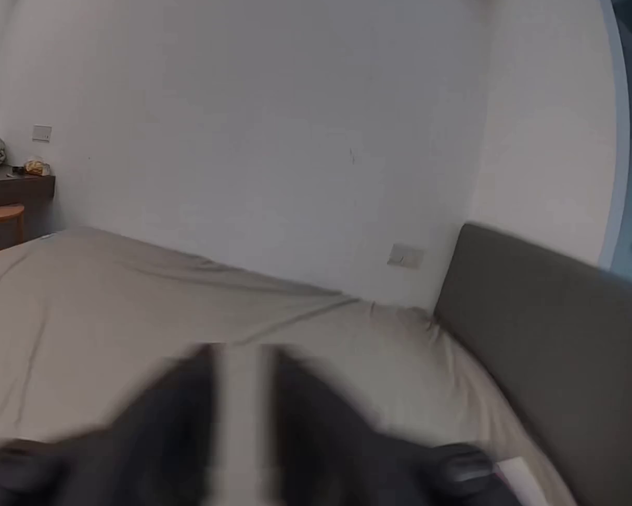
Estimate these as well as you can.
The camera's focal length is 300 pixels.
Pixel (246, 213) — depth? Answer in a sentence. From the viewpoint of this photo, pixel (246, 213) is 1.36 m away.
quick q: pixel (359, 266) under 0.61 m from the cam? no
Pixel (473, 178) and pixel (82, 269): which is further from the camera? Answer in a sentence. In terms of distance to the camera, between pixel (473, 178) and pixel (82, 269) the larger belongs to pixel (473, 178).
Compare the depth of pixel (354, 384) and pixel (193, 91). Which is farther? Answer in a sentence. As for pixel (354, 384) and pixel (193, 91), the farther away is pixel (193, 91).
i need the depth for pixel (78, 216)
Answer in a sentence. Judging by eye, pixel (78, 216) is 1.28 m from the camera.
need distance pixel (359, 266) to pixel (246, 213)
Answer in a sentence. Taking depth into account, pixel (359, 266) and pixel (246, 213) are 0.61 m apart.
